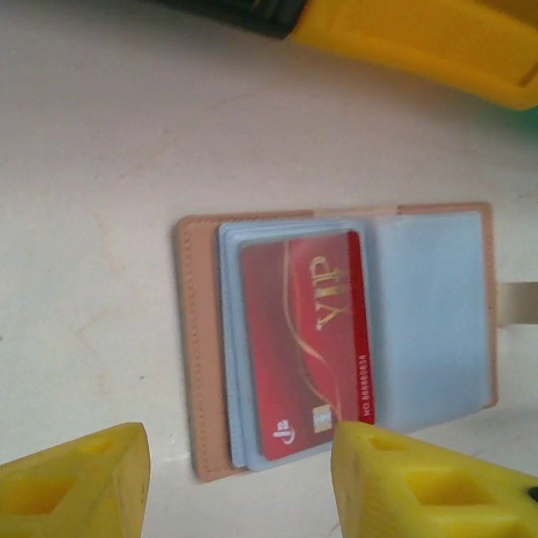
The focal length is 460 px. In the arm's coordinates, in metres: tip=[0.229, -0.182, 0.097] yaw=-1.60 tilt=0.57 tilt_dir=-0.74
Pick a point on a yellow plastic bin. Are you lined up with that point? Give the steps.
Yellow plastic bin: pixel (440, 35)
Where the gripper would land: (153, 365)
Error right in the image ≈ 0.098 m
Error up in the image ≈ 0.120 m
Image right, in the arm's axes = (cos(yaw), sin(yaw)) = (cos(-1.60), sin(-1.60)) = (-0.029, -1.000)
Image up, in the arm's axes = (-sin(yaw), cos(yaw)) = (1.000, -0.029)
Move = error right × image right + error up × image up = 0.098 × (-0.029, -1.000) + 0.120 × (1.000, -0.029) = (0.117, -0.101) m
Goal = tip + move = (0.229, -0.182) + (0.117, -0.101) = (0.346, -0.283) m
Length of the move = √(0.117² + (-0.101)²) = 0.155 m
Lined up (within 0.02 m)? 0.155 ≥ 0.02, so no
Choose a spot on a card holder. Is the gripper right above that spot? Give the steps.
Card holder: pixel (196, 348)
Where the gripper would land: (153, 365)
Error right in the image ≈ 0.016 m
Error up in the image ≈ 0.005 m
Image right, in the arm's axes = (cos(yaw), sin(yaw)) = (cos(-1.60), sin(-1.60)) = (-0.029, -1.000)
Image up, in the arm's axes = (-sin(yaw), cos(yaw)) = (1.000, -0.029)
Move = error right × image right + error up × image up = 0.016 × (-0.029, -1.000) + 0.005 × (1.000, -0.029) = (0.005, -0.016) m
Goal = tip + move = (0.229, -0.182) + (0.005, -0.016) = (0.234, -0.198) m
Length of the move = √(0.005² + (-0.016)²) = 0.017 m
Lined up (within 0.02 m)? 0.017 < 0.02, so yes
